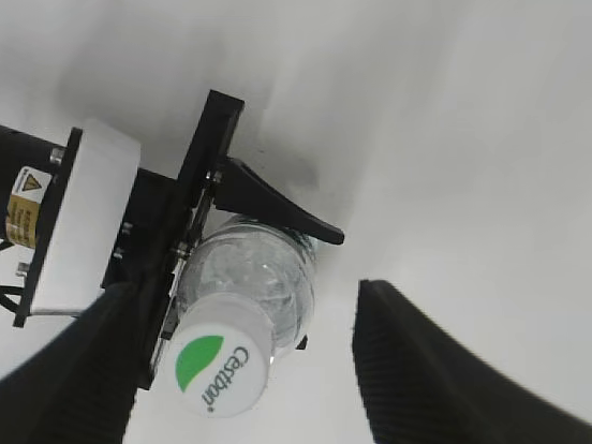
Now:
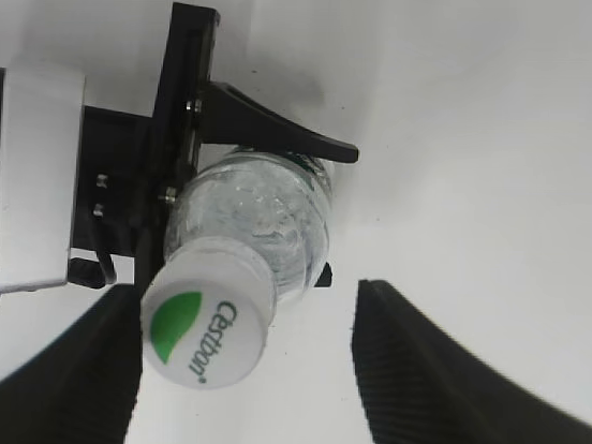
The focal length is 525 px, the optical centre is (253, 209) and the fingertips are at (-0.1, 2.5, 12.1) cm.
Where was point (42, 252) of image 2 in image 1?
[77, 284]
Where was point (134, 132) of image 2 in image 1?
[161, 191]
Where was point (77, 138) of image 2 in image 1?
[128, 196]
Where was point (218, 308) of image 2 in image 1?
[234, 351]
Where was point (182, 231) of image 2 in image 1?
[199, 284]
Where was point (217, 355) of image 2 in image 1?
[226, 390]
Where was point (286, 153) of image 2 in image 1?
[284, 228]
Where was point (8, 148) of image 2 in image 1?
[71, 195]
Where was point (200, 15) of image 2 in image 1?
[230, 103]
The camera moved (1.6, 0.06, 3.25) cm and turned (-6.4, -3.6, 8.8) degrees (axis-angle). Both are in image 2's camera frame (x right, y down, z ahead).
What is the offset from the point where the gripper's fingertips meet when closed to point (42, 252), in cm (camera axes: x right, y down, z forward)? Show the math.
Match in image 1: (77, 284)
Lens distortion: small
Corrected for the turn = (77, 284) rotated by (6.4, 3.6, -8.8) degrees = (123, 247)
Shift in x = 123 − 42 = 81 px
Pixels from centre = 123 − 253 = -130 px
Depth = (focal length × move right − pixels from centre × move ahead) / shift = (525 × 1.6 − (-130) × 3.25) / 81 = (840 − (-422.5)) / 81 = 1262.5 / 81 = 15.6 cm
Right of the camera = (x − centre x) × depth / focal length = (42 − 253) × 15.6 / 525 = -6.3 cm
Down from the camera = (y − centre y) × depth / focal length = (252 − 209) × 15.6 / 525 = 1.3 cm
Offset = (right, down, depth) − fingertips = (-6.3, 1.3, 15.6) − (-0.1, 2.5, 12.1) = (-6.2, -1.2, 3.5) cm
Between the fingers? no
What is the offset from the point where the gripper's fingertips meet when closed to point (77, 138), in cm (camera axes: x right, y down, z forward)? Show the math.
Match in image 1: (128, 196)
Lens distortion: small
Corrected for the turn = (128, 196) rotated by (6.4, 3.6, -8.8) degrees = (157, 154)
Shift in x = 157 − 77 = 80 px
Pixels from centre = 157 − 253 = -96 px
Depth = (focal length × move right − pixels from centre × move ahead) / shift = (525 × 1.6 − (-96) × 3.25) / 80 = (840 − (-312)) / 80 = 1152 / 80 = 14.4 cm
Right of the camera = (x − centre x) × depth / focal length = (77 − 253) × 14.4 / 525 = -4.8 cm
Down from the camera = (y − centre y) × depth / focal length = (138 − 209) × 14.4 / 525 = -1.9 cm
Offset = (right, down, depth) − fingertips = (-4.8, -1.9, 14.4) − (-0.1, 2.5, 12.1) = (-4.7, -4.4, 2.3) cm
Between the fingers? no
